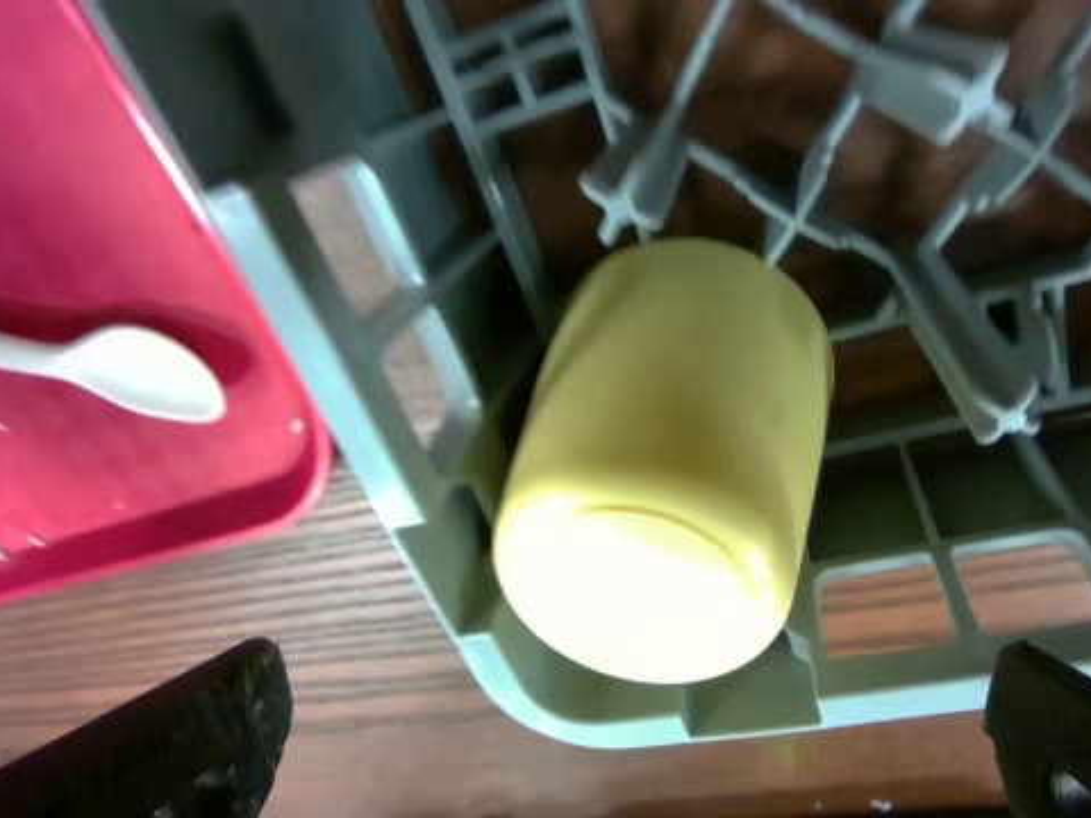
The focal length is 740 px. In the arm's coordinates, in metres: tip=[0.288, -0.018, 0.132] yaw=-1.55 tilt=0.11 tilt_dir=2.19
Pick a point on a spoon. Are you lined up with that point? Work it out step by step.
Spoon: pixel (123, 362)
Where the gripper would land: (657, 509)
Offset right in the image: about -0.182 m
Offset up in the image: about -0.024 m (measured in the arm's xy plane; from this camera angle, the point appears above the landing spot)
Image right, in the arm's axes = (cos(yaw), sin(yaw)) = (cos(-1.55), sin(-1.55)) = (0.021, -1.000)
Image up, in the arm's axes = (-sin(yaw), cos(yaw)) = (1.000, 0.021)
Move = offset right * image right + offset up * image up = -0.182 * (0.021, -1.000) + (-0.024) * (1.000, 0.021) = (-0.028, 0.181) m
Target = tip + move = (0.288, -0.018) + (-0.028, 0.181) = (0.260, 0.163) m
Distance to move = sqrt((-0.028)^2 + 0.181^2) = 0.183 m
Lined up (within 0.02 m)? 0.183 >= 0.02, so no
